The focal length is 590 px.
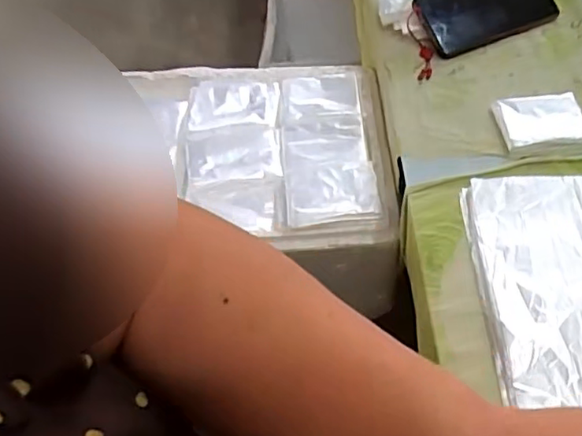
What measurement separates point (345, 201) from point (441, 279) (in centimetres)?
14.4

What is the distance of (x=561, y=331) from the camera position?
390 millimetres

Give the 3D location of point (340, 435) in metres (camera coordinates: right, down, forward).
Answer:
(0.024, 0.101, 0.277)

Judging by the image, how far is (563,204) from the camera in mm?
454

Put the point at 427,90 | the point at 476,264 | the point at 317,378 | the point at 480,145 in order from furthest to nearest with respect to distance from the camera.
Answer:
the point at 427,90 → the point at 480,145 → the point at 476,264 → the point at 317,378

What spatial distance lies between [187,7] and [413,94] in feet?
4.604

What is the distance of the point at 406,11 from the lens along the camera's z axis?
0.636 meters

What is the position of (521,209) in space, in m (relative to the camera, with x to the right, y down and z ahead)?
(0.190, -0.007, 0.460)

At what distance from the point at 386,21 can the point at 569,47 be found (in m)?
0.207

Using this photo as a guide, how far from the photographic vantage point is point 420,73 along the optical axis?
605 mm

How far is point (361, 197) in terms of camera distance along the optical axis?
1.819 feet

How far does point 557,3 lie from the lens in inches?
25.18

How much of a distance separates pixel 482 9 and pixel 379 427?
0.517m

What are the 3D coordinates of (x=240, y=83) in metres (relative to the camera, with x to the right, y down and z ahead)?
(-0.052, -0.150, 0.675)

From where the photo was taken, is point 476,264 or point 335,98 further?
point 335,98

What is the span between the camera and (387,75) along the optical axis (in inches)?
24.26

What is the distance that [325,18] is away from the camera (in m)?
1.485

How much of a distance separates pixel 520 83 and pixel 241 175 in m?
0.295

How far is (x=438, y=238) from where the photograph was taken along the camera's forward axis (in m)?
0.467

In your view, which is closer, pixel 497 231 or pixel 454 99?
pixel 497 231

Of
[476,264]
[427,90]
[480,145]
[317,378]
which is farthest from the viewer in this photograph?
[427,90]

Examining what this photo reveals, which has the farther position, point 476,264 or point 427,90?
point 427,90

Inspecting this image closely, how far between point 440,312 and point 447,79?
11.12 inches
